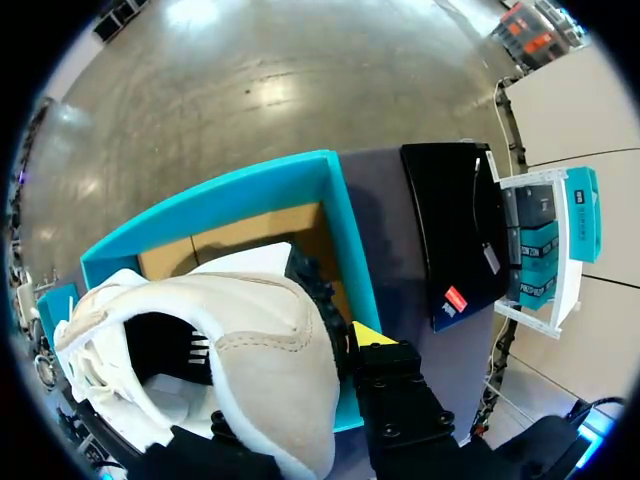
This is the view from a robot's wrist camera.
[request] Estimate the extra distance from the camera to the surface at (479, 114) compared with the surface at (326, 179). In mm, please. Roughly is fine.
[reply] about 1021 millimetres
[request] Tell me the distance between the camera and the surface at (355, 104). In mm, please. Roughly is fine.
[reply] about 1076 millimetres
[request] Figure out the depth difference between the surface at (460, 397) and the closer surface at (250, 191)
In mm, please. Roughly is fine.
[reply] about 187 millimetres
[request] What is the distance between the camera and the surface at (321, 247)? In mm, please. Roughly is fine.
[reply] about 300 millimetres
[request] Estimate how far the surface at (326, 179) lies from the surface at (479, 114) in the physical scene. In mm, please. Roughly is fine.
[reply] about 1926 millimetres
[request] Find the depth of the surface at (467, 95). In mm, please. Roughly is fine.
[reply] about 1183 millimetres
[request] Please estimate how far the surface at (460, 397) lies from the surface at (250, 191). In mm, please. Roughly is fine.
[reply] about 640 millimetres
